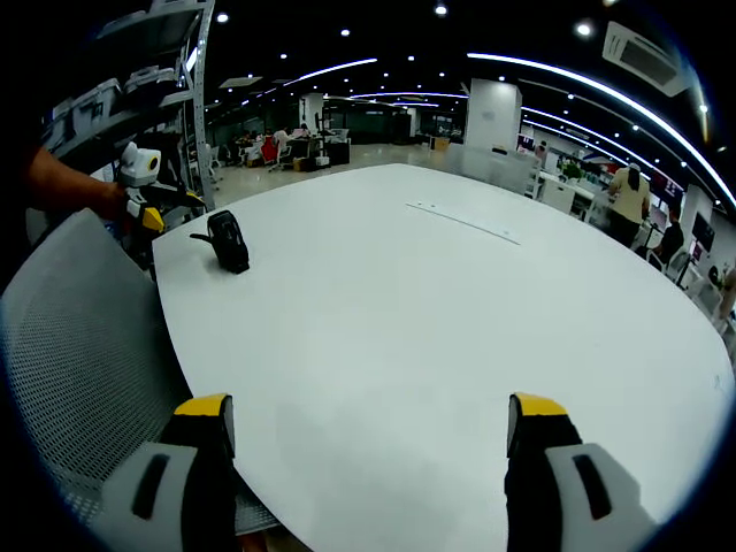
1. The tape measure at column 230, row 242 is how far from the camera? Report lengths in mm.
Close to 321 mm.
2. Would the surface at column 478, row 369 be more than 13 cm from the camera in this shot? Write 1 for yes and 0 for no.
1
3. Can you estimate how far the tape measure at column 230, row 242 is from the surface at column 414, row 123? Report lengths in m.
Straight line: 6.825 m.
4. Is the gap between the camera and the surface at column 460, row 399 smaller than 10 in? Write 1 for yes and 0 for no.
1
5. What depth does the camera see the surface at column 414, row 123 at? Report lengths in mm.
Somewhere near 5468 mm.
